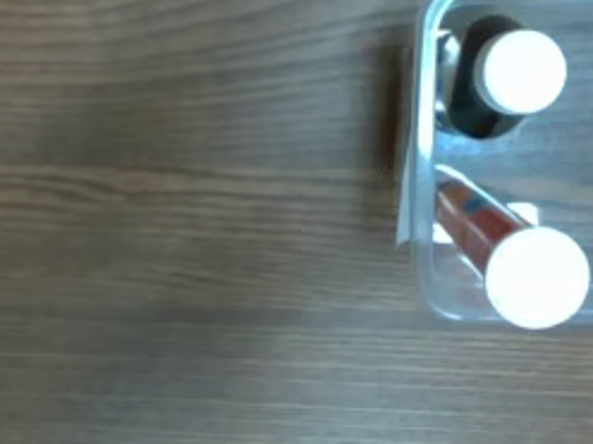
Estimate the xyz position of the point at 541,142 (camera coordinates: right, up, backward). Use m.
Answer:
(0.125, 0.041, -0.393)

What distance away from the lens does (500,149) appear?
0.39 meters

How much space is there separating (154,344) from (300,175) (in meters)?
0.12

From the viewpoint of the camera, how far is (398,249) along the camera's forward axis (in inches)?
15.78

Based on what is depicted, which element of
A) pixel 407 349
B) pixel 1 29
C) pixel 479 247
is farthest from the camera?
pixel 407 349

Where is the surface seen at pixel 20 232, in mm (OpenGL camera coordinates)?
(-140, -5, -395)

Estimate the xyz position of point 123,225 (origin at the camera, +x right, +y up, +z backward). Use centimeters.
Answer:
(-8.8, -0.1, -39.6)

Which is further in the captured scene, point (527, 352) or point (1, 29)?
point (527, 352)

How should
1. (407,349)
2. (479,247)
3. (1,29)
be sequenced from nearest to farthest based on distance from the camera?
(479,247)
(1,29)
(407,349)

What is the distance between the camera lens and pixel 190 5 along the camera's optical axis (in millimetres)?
380

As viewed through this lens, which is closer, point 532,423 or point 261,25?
point 261,25

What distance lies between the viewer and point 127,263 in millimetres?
399

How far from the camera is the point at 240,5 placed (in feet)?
1.25

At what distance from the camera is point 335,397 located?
1.352 ft

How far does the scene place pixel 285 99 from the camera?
388 mm

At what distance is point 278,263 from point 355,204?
5.0 cm

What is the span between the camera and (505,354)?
0.41 m

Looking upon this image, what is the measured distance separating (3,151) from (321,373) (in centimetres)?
19.7

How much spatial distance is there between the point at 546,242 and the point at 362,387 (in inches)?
7.12

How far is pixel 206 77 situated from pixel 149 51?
0.102 ft

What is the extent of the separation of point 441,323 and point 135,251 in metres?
0.16

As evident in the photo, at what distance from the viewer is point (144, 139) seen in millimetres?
389

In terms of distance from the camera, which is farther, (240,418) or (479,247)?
(240,418)
